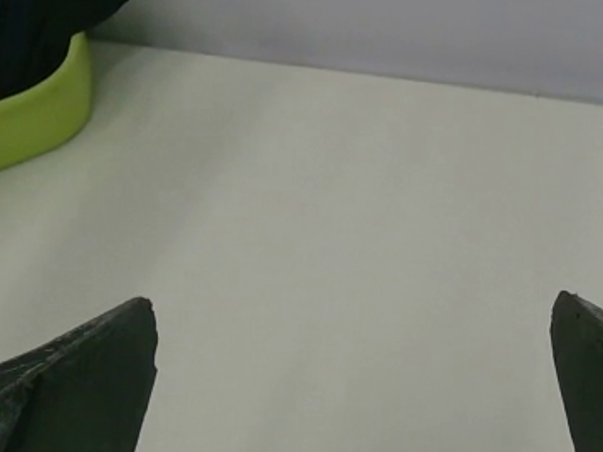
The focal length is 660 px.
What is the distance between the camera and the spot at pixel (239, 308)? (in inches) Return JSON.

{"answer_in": 19.5}

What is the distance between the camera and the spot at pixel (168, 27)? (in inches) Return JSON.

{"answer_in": 29.8}

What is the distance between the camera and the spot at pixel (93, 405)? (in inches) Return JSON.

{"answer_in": 4.6}

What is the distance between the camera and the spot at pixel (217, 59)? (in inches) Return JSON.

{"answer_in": 28.6}

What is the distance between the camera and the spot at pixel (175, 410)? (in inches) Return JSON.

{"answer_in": 17.8}

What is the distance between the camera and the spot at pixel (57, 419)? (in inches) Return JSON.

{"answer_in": 4.1}

